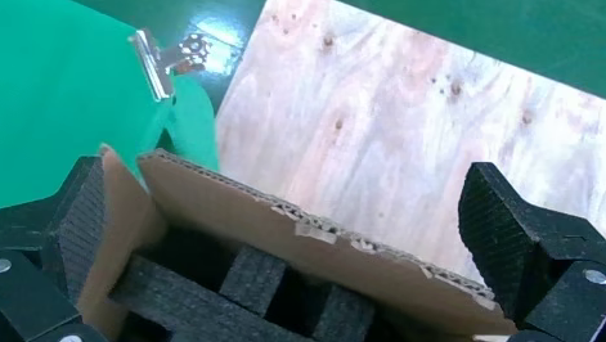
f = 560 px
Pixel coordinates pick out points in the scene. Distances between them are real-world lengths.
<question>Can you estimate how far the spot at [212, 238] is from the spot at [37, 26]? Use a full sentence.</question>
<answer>As the crow flies, the spot at [37, 26] to the spot at [212, 238] is 0.267 m.</answer>
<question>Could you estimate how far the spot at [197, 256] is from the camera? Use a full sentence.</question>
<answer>The distance from the camera to the spot at [197, 256] is 0.501 m.</answer>
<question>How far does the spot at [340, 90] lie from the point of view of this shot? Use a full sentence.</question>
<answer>Relative to the camera, the spot at [340, 90] sits at a depth of 0.559 m.</answer>
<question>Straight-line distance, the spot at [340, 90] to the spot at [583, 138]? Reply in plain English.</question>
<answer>Straight-line distance, the spot at [340, 90] to the spot at [583, 138]: 0.244 m.</answer>
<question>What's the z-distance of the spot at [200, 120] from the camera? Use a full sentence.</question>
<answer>The spot at [200, 120] is at a depth of 0.518 m.</answer>
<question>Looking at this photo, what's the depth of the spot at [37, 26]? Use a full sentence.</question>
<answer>From the viewpoint of this photo, the spot at [37, 26] is 0.514 m away.</answer>
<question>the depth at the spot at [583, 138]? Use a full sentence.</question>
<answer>From where the picture was taken, the spot at [583, 138] is about 0.577 m away.</answer>
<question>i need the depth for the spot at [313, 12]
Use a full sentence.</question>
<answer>The range from the camera to the spot at [313, 12] is 0.571 m.</answer>
